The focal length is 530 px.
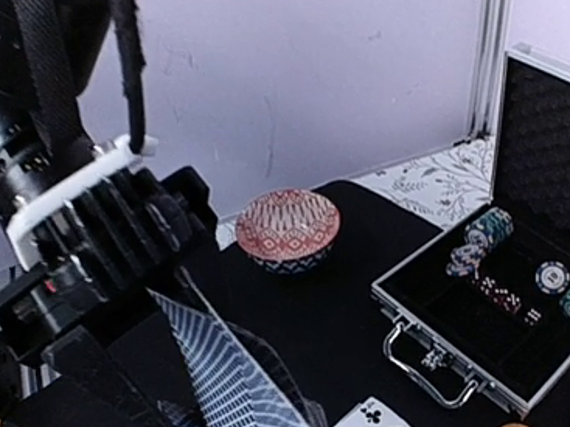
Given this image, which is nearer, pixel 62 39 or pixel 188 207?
pixel 62 39

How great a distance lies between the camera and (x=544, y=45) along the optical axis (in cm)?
64.3

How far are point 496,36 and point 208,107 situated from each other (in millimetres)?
430

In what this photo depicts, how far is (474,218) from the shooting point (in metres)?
0.595

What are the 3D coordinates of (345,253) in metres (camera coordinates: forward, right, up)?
(0.614, 0.071, -0.047)

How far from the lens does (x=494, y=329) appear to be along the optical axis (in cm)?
49.7

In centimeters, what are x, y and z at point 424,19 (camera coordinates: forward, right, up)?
(68.9, 18.9, 27.4)

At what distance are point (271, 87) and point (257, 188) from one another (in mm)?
155

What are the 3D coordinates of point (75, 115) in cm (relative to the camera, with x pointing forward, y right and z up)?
(17.4, -7.3, 3.5)

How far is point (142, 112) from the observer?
14.3cm

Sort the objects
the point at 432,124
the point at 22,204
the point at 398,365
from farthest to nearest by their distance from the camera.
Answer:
the point at 432,124, the point at 398,365, the point at 22,204

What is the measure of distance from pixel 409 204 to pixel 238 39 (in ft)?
0.981

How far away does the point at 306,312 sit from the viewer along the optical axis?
1.818 ft

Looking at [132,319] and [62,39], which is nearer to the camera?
[62,39]

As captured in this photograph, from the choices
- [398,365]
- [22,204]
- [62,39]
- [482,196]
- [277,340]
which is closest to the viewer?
[62,39]

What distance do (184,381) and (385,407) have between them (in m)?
0.200

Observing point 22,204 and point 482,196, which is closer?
point 22,204

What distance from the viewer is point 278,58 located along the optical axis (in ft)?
2.132

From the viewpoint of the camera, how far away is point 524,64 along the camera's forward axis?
18.72 inches

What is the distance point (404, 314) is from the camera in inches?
19.75

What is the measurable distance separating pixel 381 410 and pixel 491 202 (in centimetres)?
29.8

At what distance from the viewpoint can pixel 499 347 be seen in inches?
18.81

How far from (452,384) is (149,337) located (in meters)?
0.318
